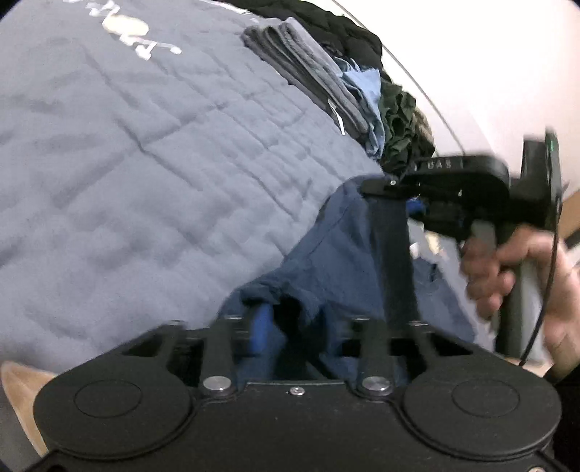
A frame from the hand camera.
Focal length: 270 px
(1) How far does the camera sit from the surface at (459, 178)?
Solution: 16.8 cm
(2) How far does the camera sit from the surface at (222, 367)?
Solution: 6.6 cm
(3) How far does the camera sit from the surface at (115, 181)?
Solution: 12.0 cm
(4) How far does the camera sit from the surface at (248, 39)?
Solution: 40.5 cm
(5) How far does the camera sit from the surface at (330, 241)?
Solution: 21.6 cm
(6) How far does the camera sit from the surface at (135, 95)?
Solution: 15.7 cm
